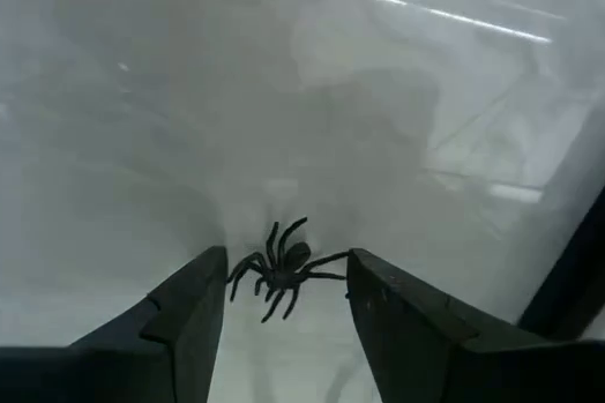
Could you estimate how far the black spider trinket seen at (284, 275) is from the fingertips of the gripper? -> 0.005 metres
